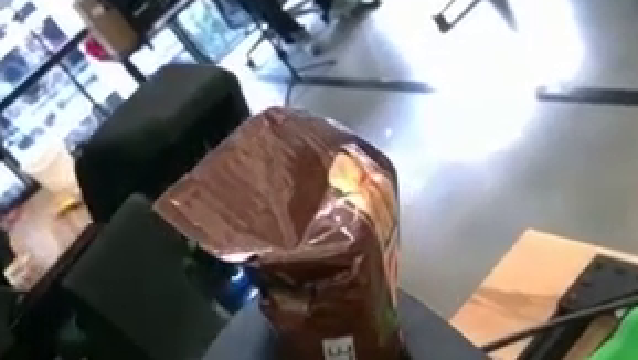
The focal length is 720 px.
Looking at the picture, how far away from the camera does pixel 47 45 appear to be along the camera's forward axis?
4.10m

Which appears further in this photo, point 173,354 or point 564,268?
point 564,268

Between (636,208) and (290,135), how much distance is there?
2027 millimetres

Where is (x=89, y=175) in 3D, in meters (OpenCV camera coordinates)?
(-0.051, -0.001, 0.158)

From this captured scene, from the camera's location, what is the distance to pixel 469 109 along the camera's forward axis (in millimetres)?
2908

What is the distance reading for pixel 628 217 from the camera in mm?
1921

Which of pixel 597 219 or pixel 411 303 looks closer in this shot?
pixel 411 303

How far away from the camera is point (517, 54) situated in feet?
9.89

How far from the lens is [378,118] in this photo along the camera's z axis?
11.008ft

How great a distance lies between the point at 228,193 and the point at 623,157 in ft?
7.32

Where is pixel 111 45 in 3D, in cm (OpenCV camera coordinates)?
(-114.1, -73.6, 390.9)

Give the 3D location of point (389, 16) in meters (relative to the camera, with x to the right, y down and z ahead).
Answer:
(0.416, -0.975, 4.368)

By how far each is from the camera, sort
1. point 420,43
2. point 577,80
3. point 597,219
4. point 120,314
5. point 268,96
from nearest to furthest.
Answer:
point 120,314
point 597,219
point 577,80
point 420,43
point 268,96

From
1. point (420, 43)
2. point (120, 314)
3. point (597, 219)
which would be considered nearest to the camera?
point (120, 314)

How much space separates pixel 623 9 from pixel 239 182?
2991mm

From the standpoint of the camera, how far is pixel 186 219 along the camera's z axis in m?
0.07

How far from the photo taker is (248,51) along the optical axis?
14.852 feet

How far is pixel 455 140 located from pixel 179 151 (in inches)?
105.71

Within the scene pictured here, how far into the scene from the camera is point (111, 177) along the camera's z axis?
0.510ft

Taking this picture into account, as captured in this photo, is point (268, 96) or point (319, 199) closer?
point (319, 199)

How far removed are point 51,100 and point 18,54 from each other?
0.33 m

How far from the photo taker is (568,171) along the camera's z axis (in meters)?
2.22

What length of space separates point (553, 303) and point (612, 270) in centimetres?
6.6
